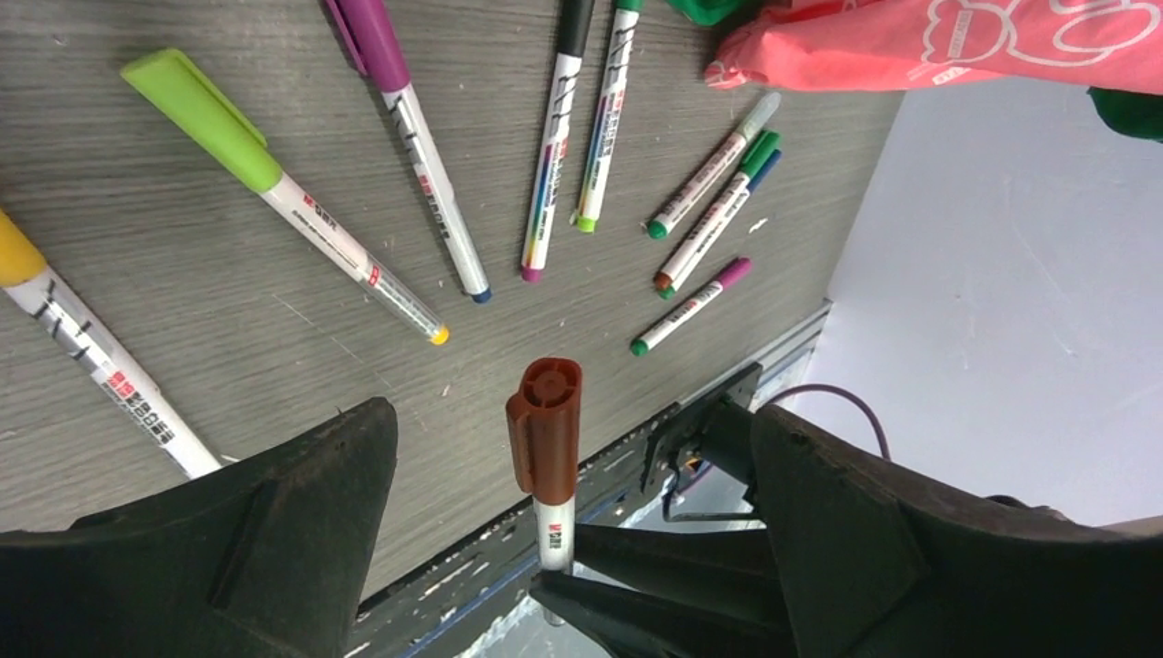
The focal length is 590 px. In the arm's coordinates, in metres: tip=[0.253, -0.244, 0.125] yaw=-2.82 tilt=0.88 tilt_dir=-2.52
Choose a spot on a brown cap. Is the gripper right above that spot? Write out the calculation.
Brown cap: at (543, 407)
Going straight down, the gripper lands at: (353, 271)
Offset right in the picture ≈ -0.025 m (measured parallel to the ground, though from here the point appears right of the landing spot)
Offset up in the picture ≈ 0.028 m (measured parallel to the ground, though from here the point appears below the landing spot)
Picture right, in the arm's axes = (cos(yaw), sin(yaw)) = (cos(-2.82), sin(-2.82)) = (-0.949, -0.316)
Picture up, in the arm's axes = (-sin(yaw), cos(yaw)) = (0.316, -0.949)
Move = offset right × picture right + offset up × picture up = -0.025 × (-0.949, -0.316) + 0.028 × (0.316, -0.949) = (0.033, -0.019) m
Goal = tip + move = (0.253, -0.244) + (0.033, -0.019) = (0.286, -0.263) m
Distance to move = √(0.033² + (-0.019)²) = 0.038 m
Lined up (within 0.02 m)? 0.038 ≥ 0.02, so no
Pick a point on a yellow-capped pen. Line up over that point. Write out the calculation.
Yellow-capped pen: at (34, 284)
Going straight down, the gripper lands at: (353, 271)
Offset right in the picture ≈ -0.075 m
Offset up in the picture ≈ 0.030 m (measured parallel to the ground, though from here the point appears below the landing spot)
Picture right, in the arm's axes = (cos(yaw), sin(yaw)) = (cos(-2.82), sin(-2.82)) = (-0.949, -0.316)
Picture up, in the arm's axes = (-sin(yaw), cos(yaw)) = (0.316, -0.949)
Move = offset right × picture right + offset up × picture up = -0.075 × (-0.949, -0.316) + 0.030 × (0.316, -0.949) = (0.081, -0.005) m
Goal = tip + move = (0.253, -0.244) + (0.081, -0.005) = (0.334, -0.249) m
Distance to move = √(0.081² + (-0.005)²) = 0.081 m
Lined up to begin with (within 0.02 m)? 0.081 ≥ 0.02, so no
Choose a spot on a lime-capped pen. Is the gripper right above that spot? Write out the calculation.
Lime-capped pen: at (163, 74)
Going straight down, the gripper lands at: (353, 271)
Offset right in the picture ≈ -0.034 m
Offset up in the picture ≈ 0.070 m
Picture right, in the arm's axes = (cos(yaw), sin(yaw)) = (cos(-2.82), sin(-2.82)) = (-0.949, -0.316)
Picture up, in the arm's axes = (-sin(yaw), cos(yaw)) = (0.316, -0.949)
Move = offset right × picture right + offset up × picture up = -0.034 × (-0.949, -0.316) + 0.070 × (0.316, -0.949) = (0.054, -0.056) m
Goal = tip + move = (0.253, -0.244) + (0.054, -0.056) = (0.307, -0.300) m
Distance to move = √(0.054² + (-0.056)²) = 0.078 m
Lined up (within 0.02 m)? 0.078 ≥ 0.02, so no
